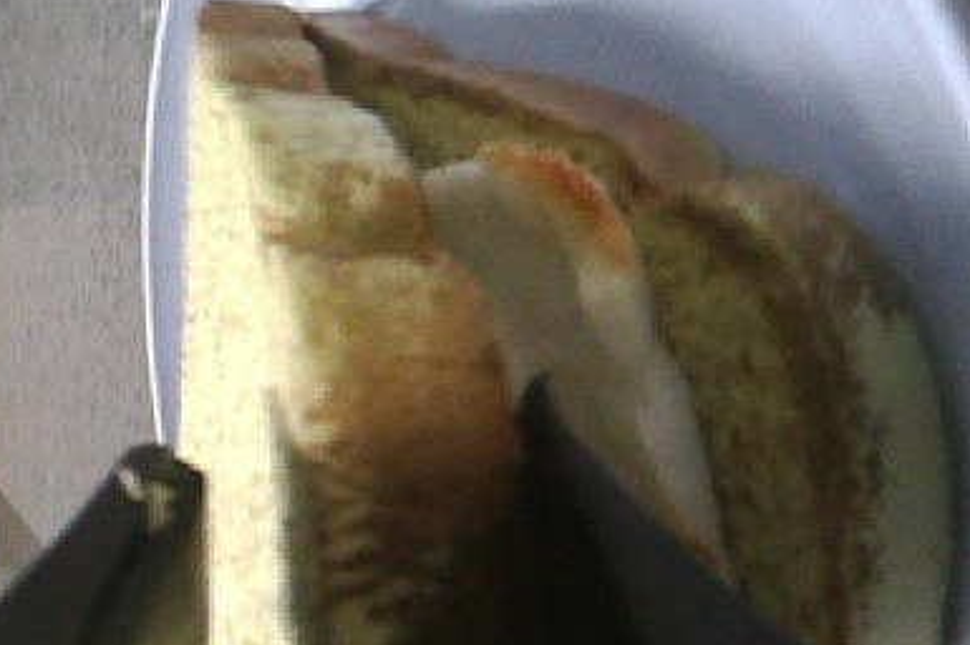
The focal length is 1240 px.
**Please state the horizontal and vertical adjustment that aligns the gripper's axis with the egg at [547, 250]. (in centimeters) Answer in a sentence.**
The in-plane displacement between the gripper axis and the egg at [547, 250] amounts to 2.1 centimeters right and 1.8 centimeters up.

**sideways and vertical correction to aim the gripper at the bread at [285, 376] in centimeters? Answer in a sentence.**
For a straight-on approach to the bread at [285, 376], shift the end effector 0.6 centimeters left and 1.9 centimeters up.

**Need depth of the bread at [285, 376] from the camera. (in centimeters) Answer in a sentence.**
Looking through the camera, the bread at [285, 376] is about 10.6 centimeters away.

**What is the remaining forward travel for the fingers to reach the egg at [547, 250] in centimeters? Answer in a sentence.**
The fingertips would come level with the egg at [547, 250] after a forward move of 2.5 centimeters.

